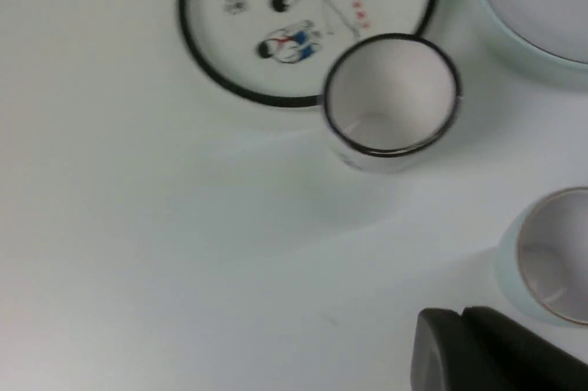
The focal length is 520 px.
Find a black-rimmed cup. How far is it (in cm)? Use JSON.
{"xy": [392, 84], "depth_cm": 33.2}
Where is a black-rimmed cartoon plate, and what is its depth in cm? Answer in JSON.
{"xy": [266, 44], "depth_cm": 40.2}
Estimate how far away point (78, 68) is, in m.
0.419
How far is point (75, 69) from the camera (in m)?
0.420
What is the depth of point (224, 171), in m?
0.383
